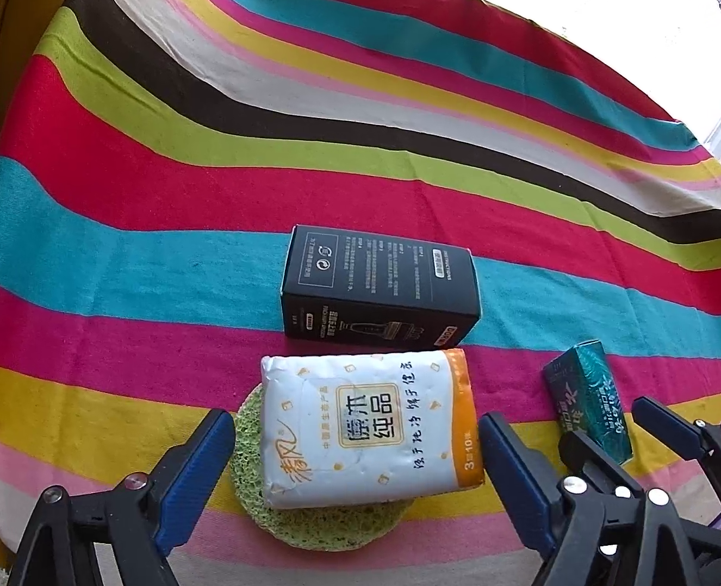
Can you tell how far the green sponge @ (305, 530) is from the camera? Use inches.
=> Close to 3.9 in.
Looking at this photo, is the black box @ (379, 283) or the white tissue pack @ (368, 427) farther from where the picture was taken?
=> The black box.
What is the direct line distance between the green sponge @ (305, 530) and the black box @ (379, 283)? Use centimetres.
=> 10.1 cm
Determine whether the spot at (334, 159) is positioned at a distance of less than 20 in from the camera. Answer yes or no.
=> Yes
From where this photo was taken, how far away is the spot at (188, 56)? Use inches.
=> About 8.4 in.
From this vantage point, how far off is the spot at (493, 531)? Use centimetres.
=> Looks like 11.8 cm.
